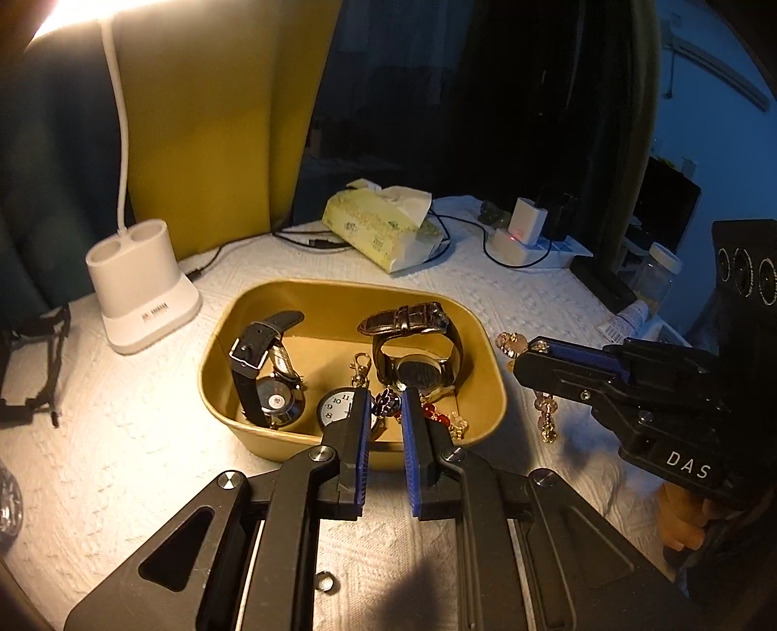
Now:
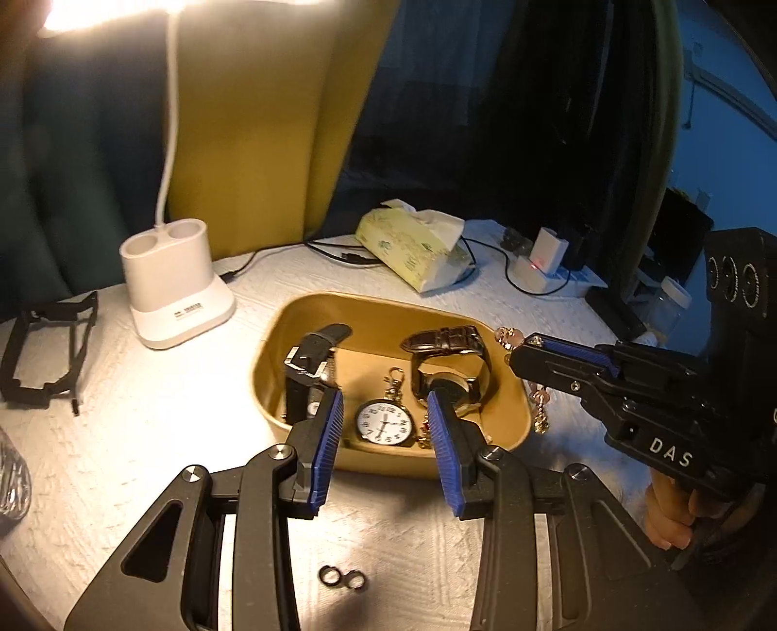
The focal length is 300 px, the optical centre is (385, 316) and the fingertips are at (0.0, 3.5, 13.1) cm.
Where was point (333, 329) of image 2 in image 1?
[282, 316]
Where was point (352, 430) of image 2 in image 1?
[315, 422]
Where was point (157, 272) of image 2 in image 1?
[122, 276]
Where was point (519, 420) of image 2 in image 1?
[494, 403]
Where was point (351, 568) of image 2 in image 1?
[321, 569]
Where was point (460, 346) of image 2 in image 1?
[420, 325]
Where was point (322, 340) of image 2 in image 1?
[266, 329]
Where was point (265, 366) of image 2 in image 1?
[220, 361]
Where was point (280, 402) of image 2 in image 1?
[237, 398]
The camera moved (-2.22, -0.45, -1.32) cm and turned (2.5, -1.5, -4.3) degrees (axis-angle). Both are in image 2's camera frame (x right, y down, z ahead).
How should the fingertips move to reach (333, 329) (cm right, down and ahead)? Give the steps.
Same point in image 1: (282, 316)
Lens distortion: too large to triangulate
Depth ≈ 17.0 cm
Right of the camera = (x − centre x) × depth ÷ focal length = (333 − 385) × 17.0 ÷ 300 = -2.9 cm
Down from the camera = (y − centre y) × depth ÷ focal length = (329 − 316) × 17.0 ÷ 300 = 0.7 cm
Offset = (right, down, depth) − fingertips = (-2.9, 0.7, 17.0) − (0.0, 3.5, 13.1) = (-2.9, -2.8, 3.9) cm
Between the fingers? no
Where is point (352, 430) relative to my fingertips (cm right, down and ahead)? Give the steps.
Same point in image 1: (315, 422)
Lens distortion: too large to triangulate
Depth ≈ 18.5 cm
Right of the camera ≈ -2.1 cm
Down from the camera ≈ 7.4 cm
Offset = (right, down, depth) − fingertips = (-2.1, 7.4, 18.5) − (0.0, 3.5, 13.1) = (-2.1, 3.9, 5.4) cm
Between the fingers? no
